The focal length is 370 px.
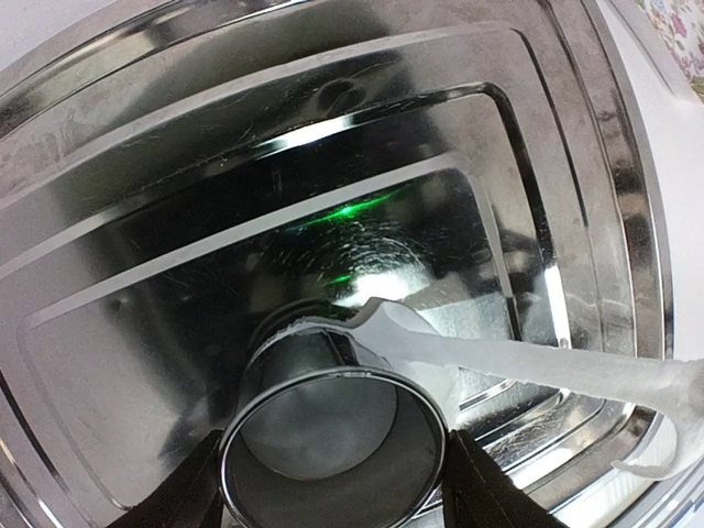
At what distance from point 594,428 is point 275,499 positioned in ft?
0.48

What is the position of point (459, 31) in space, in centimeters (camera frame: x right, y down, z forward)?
(4.1, -7.9, 11.1)

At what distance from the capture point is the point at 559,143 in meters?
0.12

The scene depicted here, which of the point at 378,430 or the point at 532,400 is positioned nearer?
the point at 378,430

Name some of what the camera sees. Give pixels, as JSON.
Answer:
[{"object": "metal ring cutter", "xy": [281, 369]}]

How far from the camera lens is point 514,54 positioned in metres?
0.11

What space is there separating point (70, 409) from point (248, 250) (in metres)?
0.09

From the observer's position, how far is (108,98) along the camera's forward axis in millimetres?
99

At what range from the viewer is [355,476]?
0.10m

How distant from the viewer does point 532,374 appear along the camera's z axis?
0.07 m

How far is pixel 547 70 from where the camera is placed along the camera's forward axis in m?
0.12

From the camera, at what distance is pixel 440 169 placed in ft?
0.38

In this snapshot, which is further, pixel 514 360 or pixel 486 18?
pixel 486 18

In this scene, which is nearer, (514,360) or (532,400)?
(514,360)

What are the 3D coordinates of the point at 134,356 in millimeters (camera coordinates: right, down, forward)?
(-69, 33, 108)

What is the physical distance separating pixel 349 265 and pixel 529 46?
0.353 ft

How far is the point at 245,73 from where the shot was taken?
4.10 inches

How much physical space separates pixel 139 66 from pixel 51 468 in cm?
16.1
